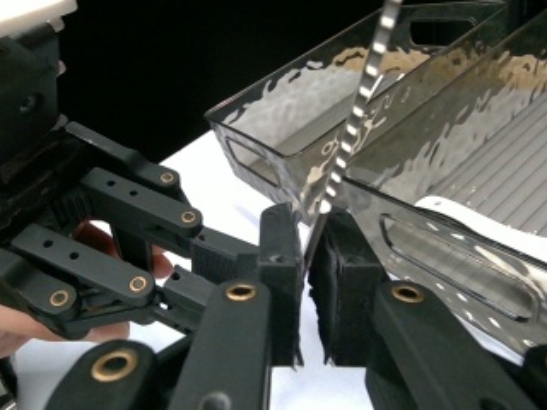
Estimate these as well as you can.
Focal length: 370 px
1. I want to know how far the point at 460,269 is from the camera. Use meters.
0.236 meters
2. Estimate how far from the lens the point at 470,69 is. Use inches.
10.4 inches
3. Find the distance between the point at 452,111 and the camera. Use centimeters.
27.1 centimeters
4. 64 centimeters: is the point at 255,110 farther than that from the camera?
no
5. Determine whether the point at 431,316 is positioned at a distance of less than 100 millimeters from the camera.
yes
